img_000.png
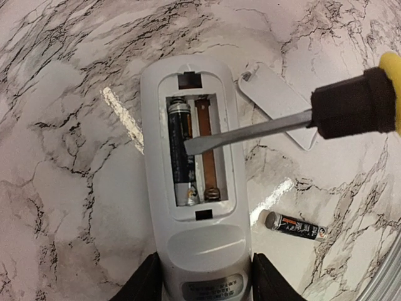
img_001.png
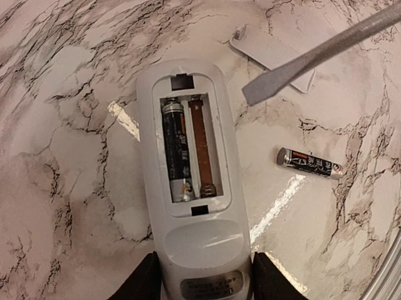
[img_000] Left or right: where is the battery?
right
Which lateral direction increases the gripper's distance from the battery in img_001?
left
